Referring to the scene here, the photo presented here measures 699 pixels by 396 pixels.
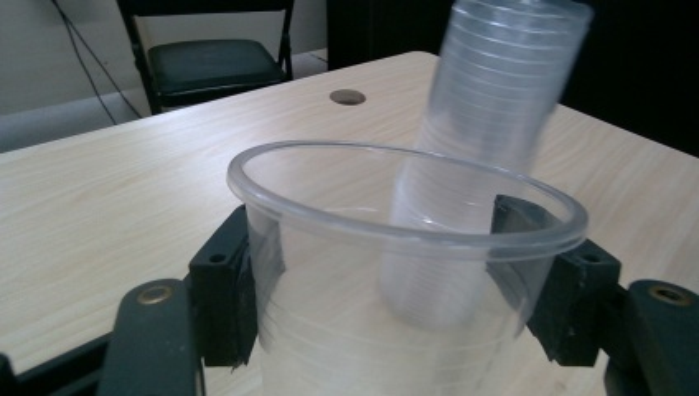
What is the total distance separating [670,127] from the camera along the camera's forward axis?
2.464 ft

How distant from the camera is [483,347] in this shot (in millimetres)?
67

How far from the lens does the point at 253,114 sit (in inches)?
16.84

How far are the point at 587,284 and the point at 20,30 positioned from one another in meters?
1.416

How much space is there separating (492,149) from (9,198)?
369 mm

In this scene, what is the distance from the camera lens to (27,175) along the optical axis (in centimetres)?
31.6

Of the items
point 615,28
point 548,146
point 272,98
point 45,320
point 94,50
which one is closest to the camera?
point 45,320

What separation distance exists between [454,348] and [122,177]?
345mm

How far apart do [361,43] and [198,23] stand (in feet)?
2.031

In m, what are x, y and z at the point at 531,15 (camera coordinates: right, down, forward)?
(0.067, -0.067, 0.130)

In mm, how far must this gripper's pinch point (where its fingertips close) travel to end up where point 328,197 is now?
29

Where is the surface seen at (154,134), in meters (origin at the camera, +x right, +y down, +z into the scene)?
(-0.210, -0.068, 0.381)

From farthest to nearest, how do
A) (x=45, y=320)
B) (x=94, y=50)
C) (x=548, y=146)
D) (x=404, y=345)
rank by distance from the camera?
(x=94, y=50) > (x=548, y=146) > (x=45, y=320) > (x=404, y=345)

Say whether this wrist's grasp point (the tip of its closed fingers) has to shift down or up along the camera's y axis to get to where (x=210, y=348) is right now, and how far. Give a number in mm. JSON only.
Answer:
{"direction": "down", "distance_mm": 24}

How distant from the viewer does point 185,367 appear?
5.0cm

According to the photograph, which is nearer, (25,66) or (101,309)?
(101,309)

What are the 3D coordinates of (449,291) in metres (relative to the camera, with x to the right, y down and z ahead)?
(0.017, 0.016, 0.060)

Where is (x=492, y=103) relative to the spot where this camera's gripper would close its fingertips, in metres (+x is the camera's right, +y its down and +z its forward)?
(0.049, -0.047, 0.033)

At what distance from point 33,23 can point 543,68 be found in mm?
1363

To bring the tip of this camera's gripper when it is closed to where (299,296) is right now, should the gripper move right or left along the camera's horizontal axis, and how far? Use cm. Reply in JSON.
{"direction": "left", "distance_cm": 1.9}

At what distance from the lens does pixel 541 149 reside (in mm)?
416

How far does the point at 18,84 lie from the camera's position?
1051 mm

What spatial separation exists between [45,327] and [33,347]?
0.012 metres

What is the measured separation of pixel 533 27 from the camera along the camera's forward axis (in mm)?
130

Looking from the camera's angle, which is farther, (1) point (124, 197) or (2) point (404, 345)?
(1) point (124, 197)

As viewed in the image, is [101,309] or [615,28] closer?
[101,309]

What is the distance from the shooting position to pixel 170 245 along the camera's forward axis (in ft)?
0.879
